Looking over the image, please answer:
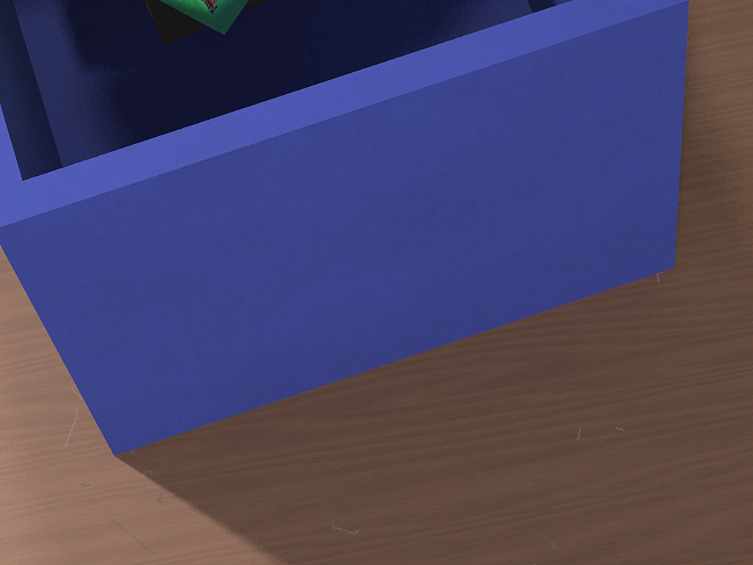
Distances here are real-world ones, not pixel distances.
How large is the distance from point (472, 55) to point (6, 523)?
0.247m

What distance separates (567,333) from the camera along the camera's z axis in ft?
2.572

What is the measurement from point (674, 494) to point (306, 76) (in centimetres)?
20.3

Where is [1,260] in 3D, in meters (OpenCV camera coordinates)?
(-0.132, -0.008, 0.816)

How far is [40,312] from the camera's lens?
676mm

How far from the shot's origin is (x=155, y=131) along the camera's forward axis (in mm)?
829

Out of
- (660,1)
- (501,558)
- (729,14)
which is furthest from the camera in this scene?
(729,14)

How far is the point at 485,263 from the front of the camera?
0.742 metres

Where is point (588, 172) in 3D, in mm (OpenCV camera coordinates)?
(65, -34, 709)

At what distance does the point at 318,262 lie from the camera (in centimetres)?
70.4

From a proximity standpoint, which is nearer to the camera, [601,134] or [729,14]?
[601,134]

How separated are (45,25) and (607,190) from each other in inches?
9.50

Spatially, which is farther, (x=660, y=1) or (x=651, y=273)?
(x=651, y=273)

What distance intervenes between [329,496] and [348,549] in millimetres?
20

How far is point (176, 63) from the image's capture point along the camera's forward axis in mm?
840

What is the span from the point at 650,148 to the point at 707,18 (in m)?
0.139

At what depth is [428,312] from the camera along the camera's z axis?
76.0 centimetres

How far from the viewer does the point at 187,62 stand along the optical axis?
840 mm

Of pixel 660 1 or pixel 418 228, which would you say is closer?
pixel 660 1

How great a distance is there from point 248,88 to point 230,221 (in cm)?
17.6

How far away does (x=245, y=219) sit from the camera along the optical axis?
0.667 metres

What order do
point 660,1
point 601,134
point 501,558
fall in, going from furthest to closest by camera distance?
1. point 501,558
2. point 601,134
3. point 660,1

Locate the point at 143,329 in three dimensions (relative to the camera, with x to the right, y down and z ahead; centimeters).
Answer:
(-7.1, 1.4, 70.6)
